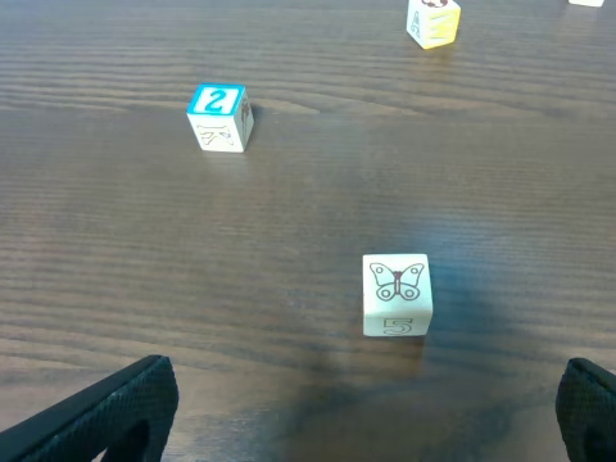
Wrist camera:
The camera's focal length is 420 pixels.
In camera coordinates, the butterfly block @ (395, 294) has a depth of 18.1 centimetres.
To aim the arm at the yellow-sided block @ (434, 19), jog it 5.4 centimetres right and 7.8 centimetres up.
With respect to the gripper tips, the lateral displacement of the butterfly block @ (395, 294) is 1.4 centimetres right.
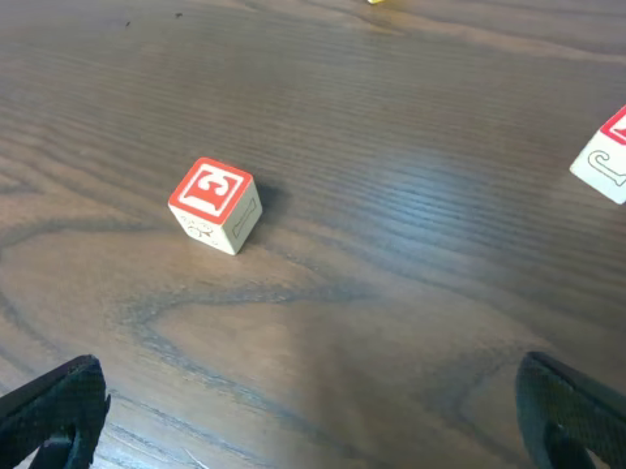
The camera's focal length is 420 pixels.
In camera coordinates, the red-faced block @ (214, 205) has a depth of 18.8 centimetres.
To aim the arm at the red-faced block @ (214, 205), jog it 4.0 centimetres left and 0.4 centimetres up.
